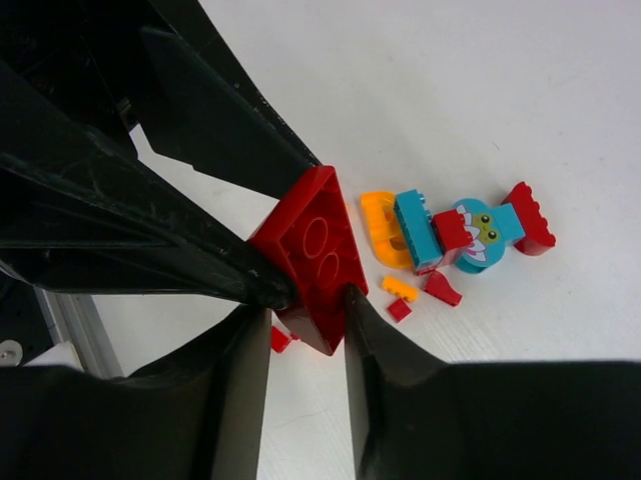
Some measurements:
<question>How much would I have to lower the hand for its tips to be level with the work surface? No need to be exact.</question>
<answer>Roughly 22 centimeters</answer>
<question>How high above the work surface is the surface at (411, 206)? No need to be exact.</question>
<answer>Roughly 5 centimeters</answer>
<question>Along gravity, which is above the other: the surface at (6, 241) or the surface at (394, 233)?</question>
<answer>The surface at (6, 241)</answer>
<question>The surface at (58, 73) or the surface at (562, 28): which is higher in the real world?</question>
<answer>The surface at (58, 73)</answer>
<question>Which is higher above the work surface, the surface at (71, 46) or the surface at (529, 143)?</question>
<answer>The surface at (71, 46)</answer>
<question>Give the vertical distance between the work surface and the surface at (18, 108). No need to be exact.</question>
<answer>Roughly 30 centimeters</answer>
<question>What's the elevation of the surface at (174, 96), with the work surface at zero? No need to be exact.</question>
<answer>Roughly 26 centimeters</answer>
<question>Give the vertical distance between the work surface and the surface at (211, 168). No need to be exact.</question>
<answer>Roughly 24 centimeters</answer>
